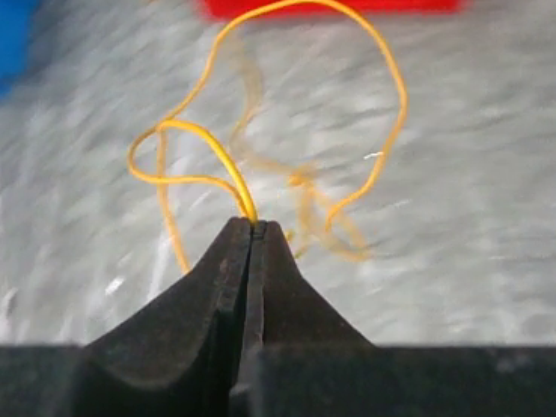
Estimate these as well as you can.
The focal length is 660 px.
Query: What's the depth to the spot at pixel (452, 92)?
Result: ~28.8 cm.
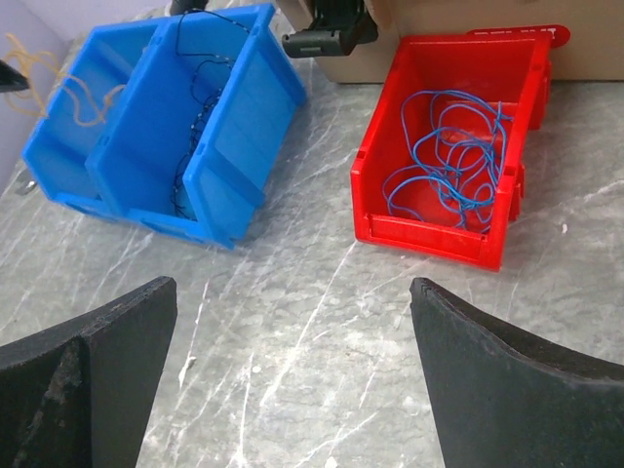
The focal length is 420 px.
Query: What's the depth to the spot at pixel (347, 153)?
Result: ~45.0 cm.
